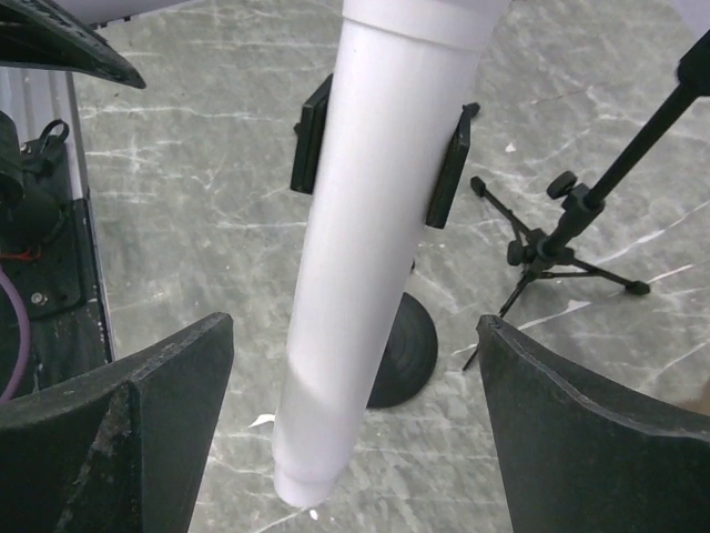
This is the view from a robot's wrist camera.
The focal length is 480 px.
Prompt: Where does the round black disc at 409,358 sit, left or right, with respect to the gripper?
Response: Should be right.

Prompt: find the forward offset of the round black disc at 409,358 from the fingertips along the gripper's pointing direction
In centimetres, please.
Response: 12.8 centimetres.

